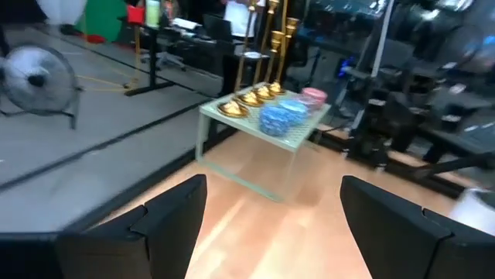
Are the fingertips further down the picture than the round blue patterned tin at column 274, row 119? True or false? true
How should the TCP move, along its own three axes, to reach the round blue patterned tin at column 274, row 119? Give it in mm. right by 34 mm, down by 65 mm and forward by 358 mm
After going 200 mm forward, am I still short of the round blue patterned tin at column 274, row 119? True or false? true
